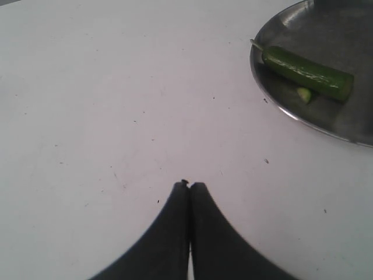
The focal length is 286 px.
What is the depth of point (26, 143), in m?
0.308
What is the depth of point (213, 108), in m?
0.301
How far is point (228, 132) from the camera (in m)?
0.275
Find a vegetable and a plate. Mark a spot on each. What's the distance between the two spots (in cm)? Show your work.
Vegetable: at (306, 72), depth ≈ 27.8 cm
Plate: at (344, 40), depth ≈ 33.8 cm
Difference across the image ≈ 8.4 cm
Depth difference = 33.8 - 27.8 = 6.0 cm
Total distance = √(difference across the image² + depth difference²) = √(8.4² + 6.0²) = 10.3 cm
